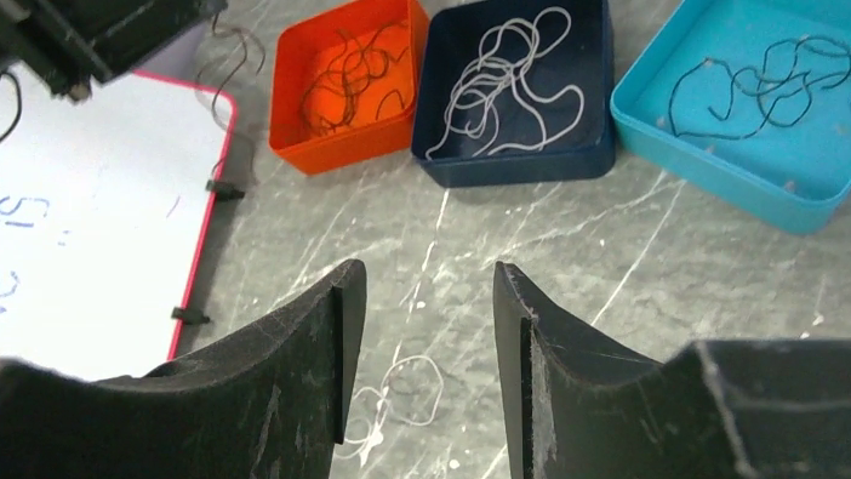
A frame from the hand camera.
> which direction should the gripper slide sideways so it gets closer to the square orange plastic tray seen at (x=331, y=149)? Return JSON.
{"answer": "left"}
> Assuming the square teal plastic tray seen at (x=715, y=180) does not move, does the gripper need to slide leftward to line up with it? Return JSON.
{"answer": false}
